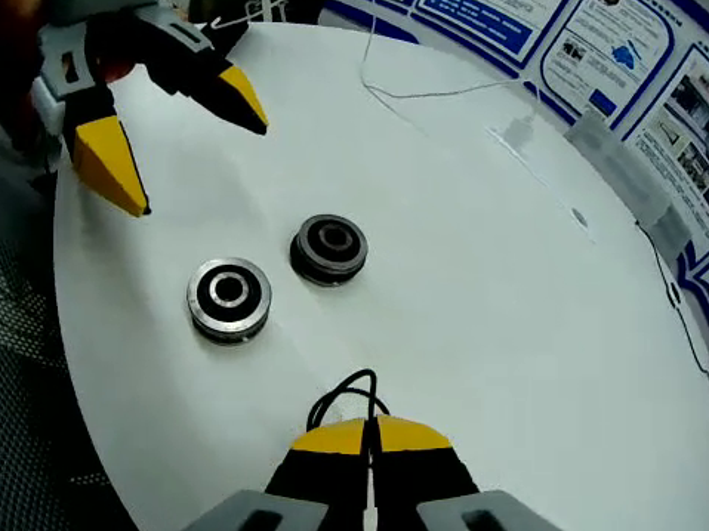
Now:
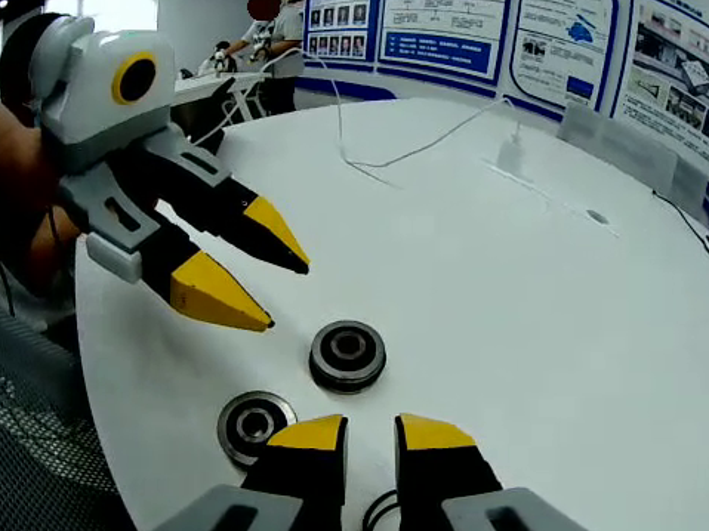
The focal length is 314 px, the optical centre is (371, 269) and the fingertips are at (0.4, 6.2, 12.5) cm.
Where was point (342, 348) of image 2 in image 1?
[329, 238]
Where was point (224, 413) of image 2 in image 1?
[199, 272]
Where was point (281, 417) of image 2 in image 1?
[257, 288]
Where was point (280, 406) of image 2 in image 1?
[257, 276]
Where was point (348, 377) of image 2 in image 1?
[328, 266]
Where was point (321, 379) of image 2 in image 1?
[300, 262]
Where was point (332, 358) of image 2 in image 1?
[316, 244]
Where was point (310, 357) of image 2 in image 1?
[294, 239]
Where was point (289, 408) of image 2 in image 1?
[266, 282]
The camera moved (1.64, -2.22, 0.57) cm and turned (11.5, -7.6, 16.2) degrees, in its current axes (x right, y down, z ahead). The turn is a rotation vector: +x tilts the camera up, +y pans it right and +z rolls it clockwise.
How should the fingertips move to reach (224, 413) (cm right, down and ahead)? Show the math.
Match in image 1: (199, 272)
Lens distortion: too large to triangulate
Depth ≈ 13.1 cm
Right of the camera ≈ -7.3 cm
Down from the camera ≈ 7.1 cm
Offset = (right, down, depth) - fingertips = (-7.3, 7.1, 13.1) - (0.4, 6.2, 12.5) = (-7.7, 0.9, 0.6) cm
Is that point where the fingertips would close? no
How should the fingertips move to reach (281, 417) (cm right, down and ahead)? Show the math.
Match in image 1: (257, 288)
Lens distortion: too large to triangulate
Depth ≈ 13.3 cm
Right of the camera ≈ -4.2 cm
Down from the camera ≈ 7.1 cm
Offset = (right, down, depth) - fingertips = (-4.2, 7.1, 13.3) - (0.4, 6.2, 12.5) = (-4.6, 0.9, 0.8) cm
Is that point where the fingertips would close? maybe
